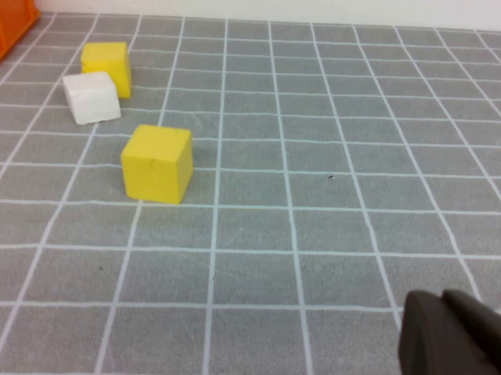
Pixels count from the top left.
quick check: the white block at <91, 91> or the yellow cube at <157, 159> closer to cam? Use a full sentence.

Out of the white block at <91, 91> and the yellow cube at <157, 159>, closest to the camera is the yellow cube.

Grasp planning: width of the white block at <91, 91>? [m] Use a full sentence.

A grasp on the white block at <91, 91> requires a jaw opening of about 0.035 m.

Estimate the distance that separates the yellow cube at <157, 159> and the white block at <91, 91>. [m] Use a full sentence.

distance from the yellow cube at <157, 159> to the white block at <91, 91> is roughly 0.114 m

